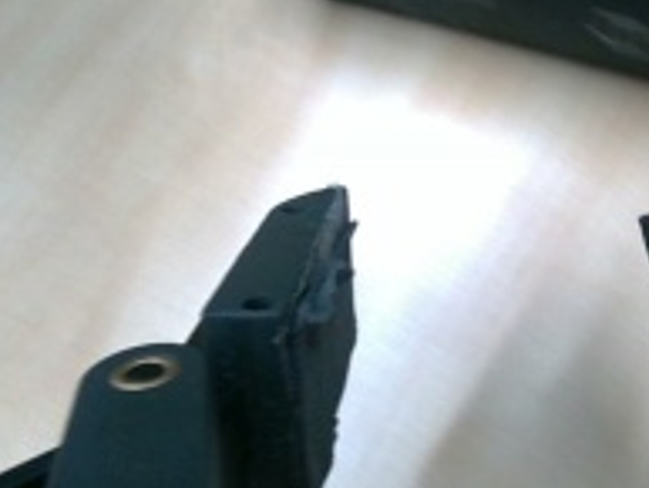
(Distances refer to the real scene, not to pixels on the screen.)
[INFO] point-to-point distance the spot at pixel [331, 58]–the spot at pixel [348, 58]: 0.004 meters
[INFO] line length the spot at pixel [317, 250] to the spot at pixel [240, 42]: 0.105 meters
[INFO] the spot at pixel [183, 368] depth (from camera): 0.075 meters
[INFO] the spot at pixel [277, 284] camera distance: 0.082 meters
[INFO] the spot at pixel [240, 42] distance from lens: 0.182 meters
